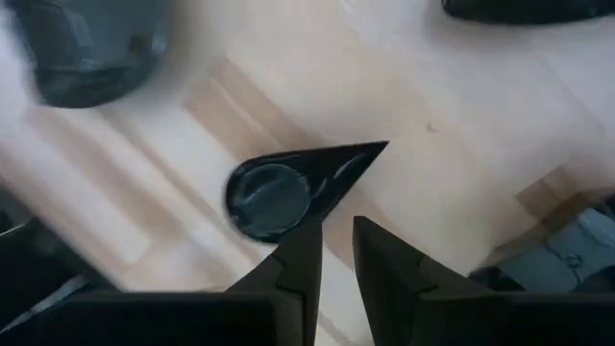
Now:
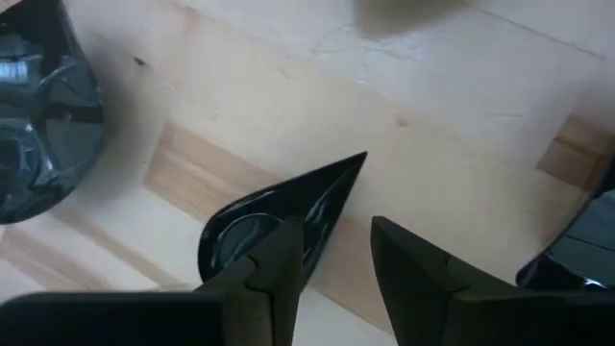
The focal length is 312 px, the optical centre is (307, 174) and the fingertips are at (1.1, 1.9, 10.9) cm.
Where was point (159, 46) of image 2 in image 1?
out of view
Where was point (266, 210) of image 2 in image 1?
[290, 165]
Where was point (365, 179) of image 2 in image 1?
[381, 162]
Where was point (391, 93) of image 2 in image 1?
[431, 99]
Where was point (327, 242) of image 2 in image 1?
[337, 205]
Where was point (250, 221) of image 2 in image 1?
[274, 170]
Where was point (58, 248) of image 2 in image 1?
[92, 136]
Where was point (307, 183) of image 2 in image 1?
[335, 154]
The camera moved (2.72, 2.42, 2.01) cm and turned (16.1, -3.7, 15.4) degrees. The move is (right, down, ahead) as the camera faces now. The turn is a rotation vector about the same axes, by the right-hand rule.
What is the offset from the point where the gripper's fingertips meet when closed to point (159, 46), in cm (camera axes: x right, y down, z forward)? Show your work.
In image 1: out of view, so can't triangulate
Estimated depth: about 15.2 cm
Right of the camera = (x - centre x) * depth / focal length = (159 - 307) * 15.2 / 312 = -7.2 cm
Down from the camera = (y - centre y) * depth / focal length = (46 - 174) * 15.2 / 312 = -6.2 cm
Offset = (right, down, depth) - fingertips = (-7.2, -6.2, 15.2) - (1.1, 1.9, 10.9) = (-8.3, -8.1, 4.3) cm
Between the fingers? no
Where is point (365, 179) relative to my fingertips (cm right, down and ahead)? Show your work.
In image 1: (381, 162)
Lens distortion: small
Without the rotation = (381, 162) rotated by (-16.1, 3.7, -15.4) degrees = (410, 228)
Shift in y = 228 - 179 = 49 px
Pixels from centre = 228 - 174 = 54 px
Depth = (focal length * move down - pixels from centre * move ahead) / shift = (312 * 2.42 - 54 * 2.01) / 49 = (755.04 - 108.54) / 49 = 646.5 / 49 = 13.2 cm
Right of the camera = (x - centre x) * depth / focal length = (365 - 307) * 13.2 / 312 = 2.5 cm
Down from the camera = (y - centre y) * depth / focal length = (179 - 174) * 13.2 / 312 = 0.2 cm
Offset = (right, down, depth) - fingertips = (2.5, 0.2, 13.2) - (1.1, 1.9, 10.9) = (1.4, -1.7, 2.3) cm
Between the fingers? no
